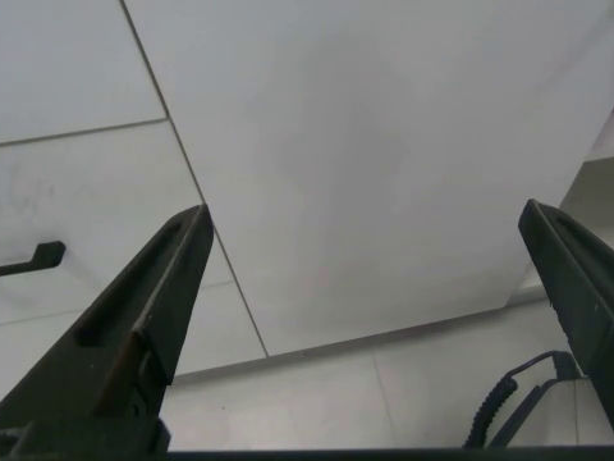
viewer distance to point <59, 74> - 0.27m.
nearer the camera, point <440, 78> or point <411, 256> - Point <440, 78>.
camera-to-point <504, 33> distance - 0.30m.
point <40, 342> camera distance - 0.52m.
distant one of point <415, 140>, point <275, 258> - Point <275, 258>.
